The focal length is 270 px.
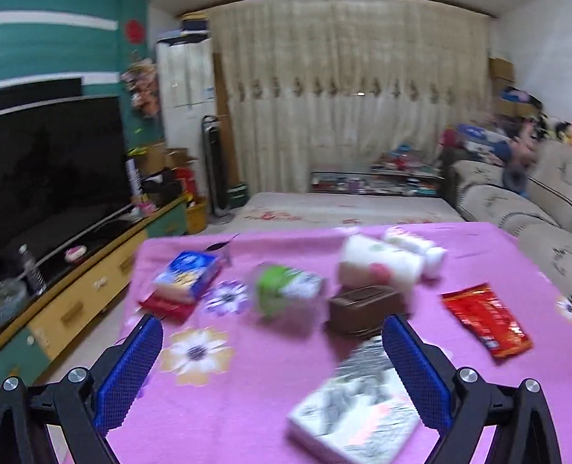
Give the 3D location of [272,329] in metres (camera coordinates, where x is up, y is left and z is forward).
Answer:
(-0.097, 0.013, 0.256)

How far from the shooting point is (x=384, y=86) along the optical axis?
2.335 meters

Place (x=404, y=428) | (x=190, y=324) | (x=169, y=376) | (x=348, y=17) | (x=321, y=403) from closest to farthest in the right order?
(x=404, y=428) < (x=321, y=403) < (x=169, y=376) < (x=190, y=324) < (x=348, y=17)

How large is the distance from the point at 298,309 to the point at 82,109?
181.4cm

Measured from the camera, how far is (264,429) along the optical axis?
159 millimetres

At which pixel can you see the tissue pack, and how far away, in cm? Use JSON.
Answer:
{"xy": [353, 412], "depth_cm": 14.1}

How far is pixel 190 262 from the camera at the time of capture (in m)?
0.325

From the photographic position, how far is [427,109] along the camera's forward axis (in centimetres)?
231.0

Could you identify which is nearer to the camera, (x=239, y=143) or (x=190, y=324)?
(x=190, y=324)

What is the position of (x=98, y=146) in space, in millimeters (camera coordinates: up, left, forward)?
(583, 1221, 1411)

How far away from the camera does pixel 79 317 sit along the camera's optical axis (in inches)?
39.97

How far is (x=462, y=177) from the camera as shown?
6.018 ft

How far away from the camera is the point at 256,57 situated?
2.384 m

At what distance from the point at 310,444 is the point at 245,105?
2907 millimetres

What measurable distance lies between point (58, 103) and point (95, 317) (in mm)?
1291

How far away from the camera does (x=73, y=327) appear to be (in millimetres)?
966

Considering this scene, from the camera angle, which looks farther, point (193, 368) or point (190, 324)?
point (190, 324)

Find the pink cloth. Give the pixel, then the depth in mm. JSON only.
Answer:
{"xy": [227, 438], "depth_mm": 150}

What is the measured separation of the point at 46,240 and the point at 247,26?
2674 millimetres
